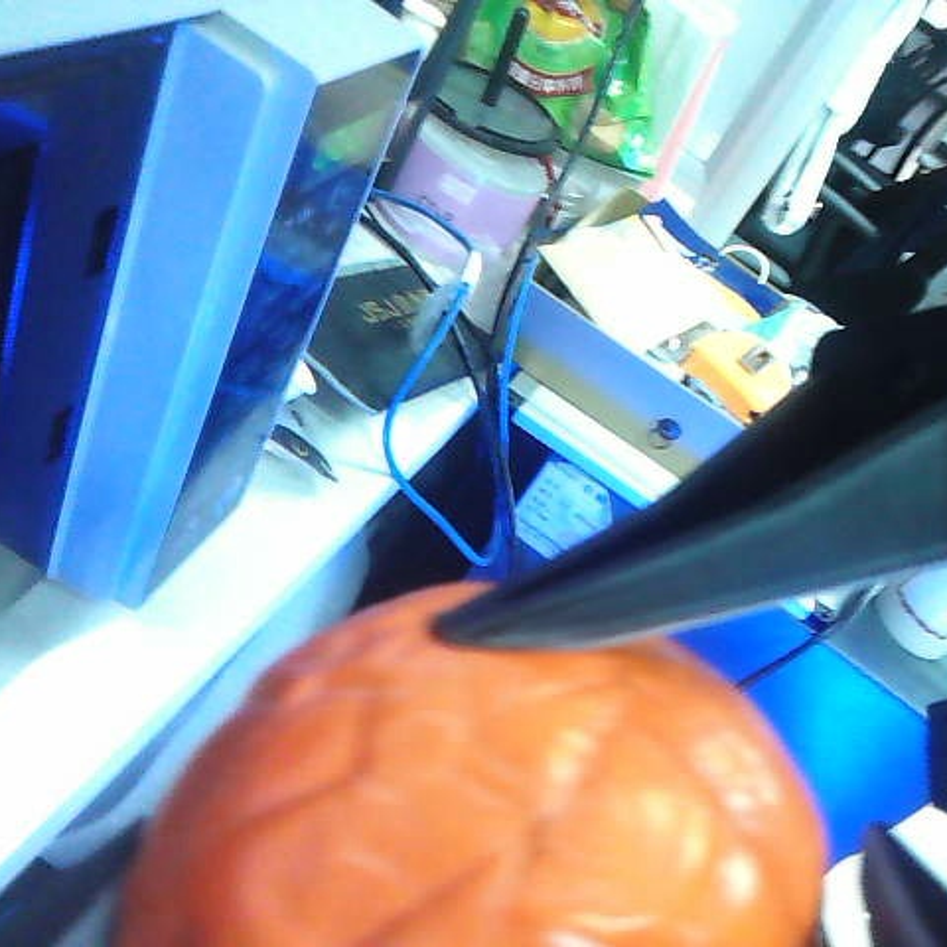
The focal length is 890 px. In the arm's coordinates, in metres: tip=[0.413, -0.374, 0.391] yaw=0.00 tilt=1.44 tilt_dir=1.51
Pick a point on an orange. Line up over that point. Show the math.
Orange: at (476, 780)
Going straight down, the gripper lands at: (513, 834)
Offset right in the image: about -0.010 m
Offset up in the image: about -0.008 m, after correcting for the viewing angle (in raw pixels, the point is above the landing spot)
Image right, in the arm's axes = (cos(yaw), sin(yaw)) = (cos(0.00), sin(0.00)) = (1.000, 0.000)
Image up, in the arm's axes = (-sin(yaw), cos(yaw)) = (0.000, 1.000)
Move = offset right * image right + offset up * image up = -0.010 * (1.000, 0.000) + (-0.008) * (0.000, 1.000) = (-0.010, -0.008) m
Goal = tip + move = (0.413, -0.374) + (-0.010, -0.008) = (0.403, -0.382) m
Distance to move = sqrt((-0.010)^2 + (-0.008)^2) = 0.013 m
Lined up before moving (within 0.02 m)? 0.013 < 0.02, so yes
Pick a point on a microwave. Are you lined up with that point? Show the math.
Microwave: at (141, 296)
Going straight down, the gripper lands at: (513, 834)
Offset right in the image: about -0.104 m
Offset up in the image: about 0.198 m
Image right, in the arm's axes = (cos(yaw), sin(yaw)) = (cos(0.00), sin(0.00)) = (1.000, 0.000)
Image up, in the arm's axes = (-sin(yaw), cos(yaw)) = (0.000, 1.000)
Move = offset right * image right + offset up * image up = -0.104 * (1.000, 0.000) + 0.198 * (0.000, 1.000) = (-0.104, 0.198) m
Goal = tip + move = (0.413, -0.374) + (-0.104, 0.198) = (0.309, -0.176) m
Distance to move = sqrt((-0.104)^2 + 0.198^2) = 0.224 m
Lined up (within 0.02 m)? 0.224 >= 0.02, so no
